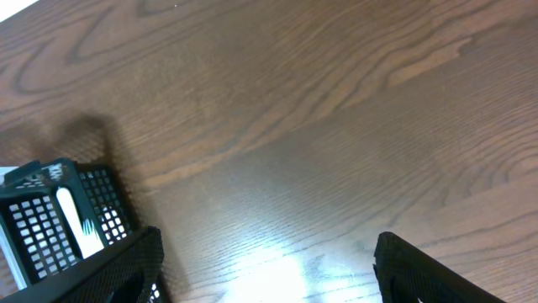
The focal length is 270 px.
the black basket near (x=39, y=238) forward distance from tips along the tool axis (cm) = 22.6
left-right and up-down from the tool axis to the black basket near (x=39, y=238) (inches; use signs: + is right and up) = [-12.9, -8.1]
